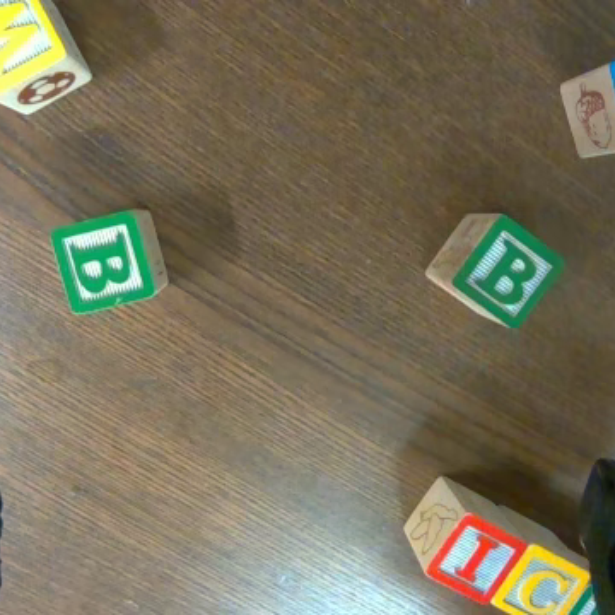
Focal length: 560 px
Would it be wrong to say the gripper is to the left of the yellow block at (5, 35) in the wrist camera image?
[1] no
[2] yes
2
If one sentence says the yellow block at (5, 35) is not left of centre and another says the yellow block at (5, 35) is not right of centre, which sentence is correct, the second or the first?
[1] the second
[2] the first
1
